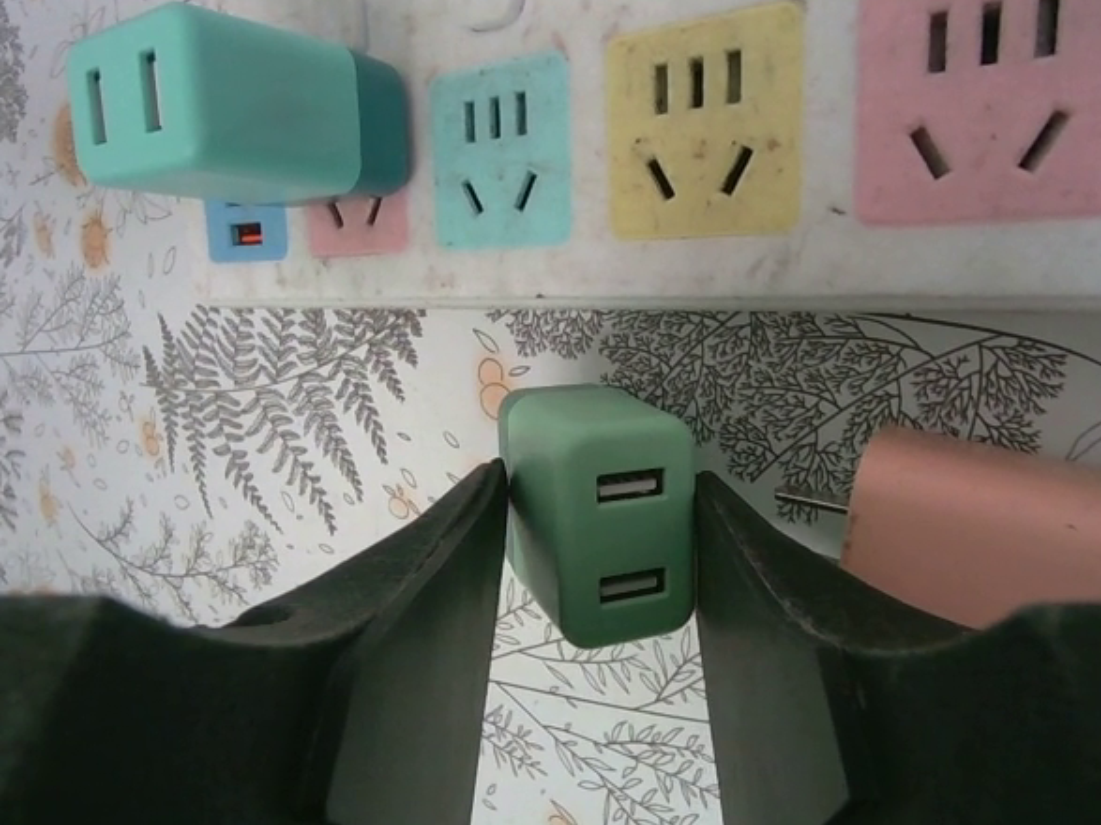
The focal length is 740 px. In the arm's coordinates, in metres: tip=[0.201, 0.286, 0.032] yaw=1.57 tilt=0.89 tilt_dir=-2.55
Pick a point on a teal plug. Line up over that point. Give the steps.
Teal plug: pixel (197, 104)
Where the gripper would land: (595, 487)
Gap right in the image ≈ -0.037 m
Gap up in the image ≈ 0.069 m
Image right, in the arm's axes = (cos(yaw), sin(yaw)) = (cos(1.57), sin(1.57)) = (0.001, 1.000)
Image up, in the arm's axes = (-sin(yaw), cos(yaw)) = (-1.000, 0.001)
Move = gap right * image right + gap up * image up = -0.037 * (0.001, 1.000) + 0.069 * (-1.000, 0.001) = (-0.069, -0.037) m
New position = tip + move = (0.201, 0.286) + (-0.069, -0.037) = (0.132, 0.249) m
Length of the move = sqrt((-0.069)^2 + (-0.037)^2) = 0.078 m
Lined up to begin with (within 0.02 m)? 0.078 >= 0.02, so no
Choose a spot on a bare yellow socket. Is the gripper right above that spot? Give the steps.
Bare yellow socket: pixel (702, 90)
Where the gripper would land: (595, 487)
Gap right in the image ≈ 0.026 m
Gap up in the image ≈ 0.071 m
Image right, in the arm's axes = (cos(yaw), sin(yaw)) = (cos(1.57), sin(1.57)) = (0.001, 1.000)
Image up, in the arm's axes = (-sin(yaw), cos(yaw)) = (-1.000, 0.001)
Move = gap right * image right + gap up * image up = 0.026 * (0.001, 1.000) + 0.071 * (-1.000, 0.001) = (-0.071, 0.026) m
New position = tip + move = (0.201, 0.286) + (-0.071, 0.026) = (0.130, 0.312) m
Length of the move = sqrt((-0.071)^2 + 0.026^2) = 0.076 m
Lined up (within 0.02 m)? 0.076 >= 0.02, so no
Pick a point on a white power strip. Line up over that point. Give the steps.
White power strip: pixel (443, 10)
Where the gripper would land: (595, 487)
Gap right in the image ≈ -0.029 m
Gap up in the image ≈ 0.093 m
Image right, in the arm's axes = (cos(yaw), sin(yaw)) = (cos(1.57), sin(1.57)) = (0.001, 1.000)
Image up, in the arm's axes = (-sin(yaw), cos(yaw)) = (-1.000, 0.001)
Move = gap right * image right + gap up * image up = -0.029 * (0.001, 1.000) + 0.093 * (-1.000, 0.001) = (-0.093, -0.029) m
New position = tip + move = (0.201, 0.286) + (-0.093, -0.029) = (0.108, 0.257) m
Length of the move = sqrt((-0.093)^2 + (-0.029)^2) = 0.097 m
Lined up to begin with (within 0.02 m)? 0.097 >= 0.02, so no
